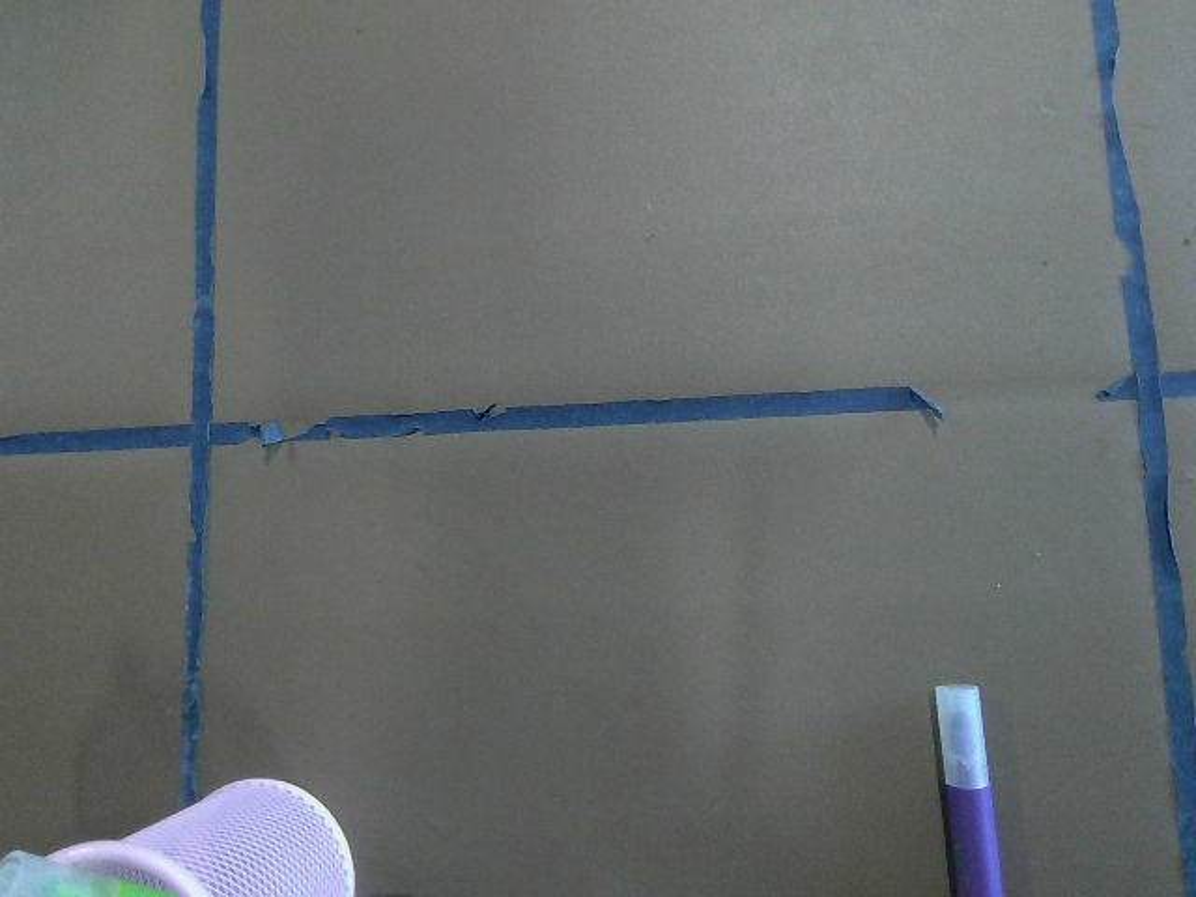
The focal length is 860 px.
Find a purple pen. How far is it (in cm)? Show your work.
Position in the image: (974, 845)
Edges: (944, 794), (990, 788)
Size in pixels = sqrt((990 - 944)**2 + (794 - 788)**2) = 46 px
Physical size ~ 1.6 cm
Depth = focal length * physical size / size in pixels = 860 * 1.6 / 46 = 29.9 cm
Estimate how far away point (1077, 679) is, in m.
0.33
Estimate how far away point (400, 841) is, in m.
0.35
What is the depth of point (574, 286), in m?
0.37
